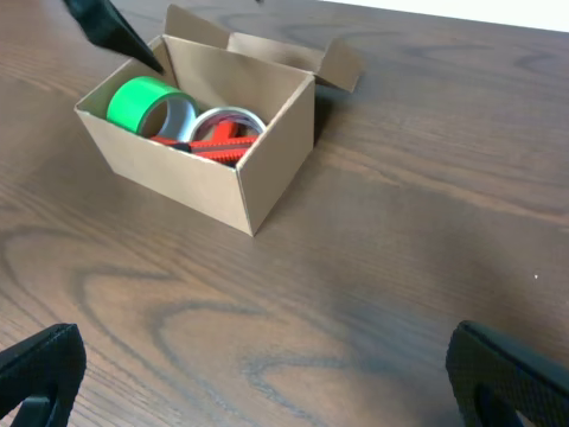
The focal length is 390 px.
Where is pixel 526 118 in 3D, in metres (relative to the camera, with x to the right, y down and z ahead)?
(0.277, -0.109, 0.452)

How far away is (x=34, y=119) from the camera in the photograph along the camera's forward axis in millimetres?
506

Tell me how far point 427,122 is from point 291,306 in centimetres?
27.4

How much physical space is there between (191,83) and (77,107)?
142 mm

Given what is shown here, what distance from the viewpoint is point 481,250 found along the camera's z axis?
1.171 ft

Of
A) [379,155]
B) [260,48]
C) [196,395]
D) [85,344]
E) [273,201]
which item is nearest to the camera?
[196,395]

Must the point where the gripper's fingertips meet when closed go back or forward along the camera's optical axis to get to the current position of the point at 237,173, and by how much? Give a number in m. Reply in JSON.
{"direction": "forward", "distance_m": 0.211}

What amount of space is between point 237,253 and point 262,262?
27 mm

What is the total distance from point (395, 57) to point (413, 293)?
0.35 meters

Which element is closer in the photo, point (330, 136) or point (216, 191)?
point (216, 191)

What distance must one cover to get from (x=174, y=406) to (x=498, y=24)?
63.8cm

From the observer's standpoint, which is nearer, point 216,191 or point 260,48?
point 216,191

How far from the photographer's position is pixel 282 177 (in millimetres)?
390

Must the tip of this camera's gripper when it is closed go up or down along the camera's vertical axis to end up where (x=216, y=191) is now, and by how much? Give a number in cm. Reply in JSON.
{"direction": "up", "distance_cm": 5.4}

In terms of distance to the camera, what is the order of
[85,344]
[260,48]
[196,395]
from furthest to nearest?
[260,48] > [85,344] > [196,395]

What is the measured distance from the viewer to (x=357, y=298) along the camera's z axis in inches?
13.26

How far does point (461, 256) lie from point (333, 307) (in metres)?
0.13

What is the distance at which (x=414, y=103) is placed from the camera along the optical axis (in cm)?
47.7

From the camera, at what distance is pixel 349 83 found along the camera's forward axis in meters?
0.46

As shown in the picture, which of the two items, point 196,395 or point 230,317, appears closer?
point 196,395

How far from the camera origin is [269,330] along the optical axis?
0.32 metres

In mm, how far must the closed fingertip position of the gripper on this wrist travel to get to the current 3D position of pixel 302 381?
227

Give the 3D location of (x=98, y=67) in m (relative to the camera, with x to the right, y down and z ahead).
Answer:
(-0.284, -0.224, 0.569)

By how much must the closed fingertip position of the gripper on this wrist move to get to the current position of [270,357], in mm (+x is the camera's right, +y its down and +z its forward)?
(-6, 82, 216)

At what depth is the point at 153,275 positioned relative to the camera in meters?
0.36

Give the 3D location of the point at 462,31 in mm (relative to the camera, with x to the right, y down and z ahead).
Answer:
(256, -261, 562)

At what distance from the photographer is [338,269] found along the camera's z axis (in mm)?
353
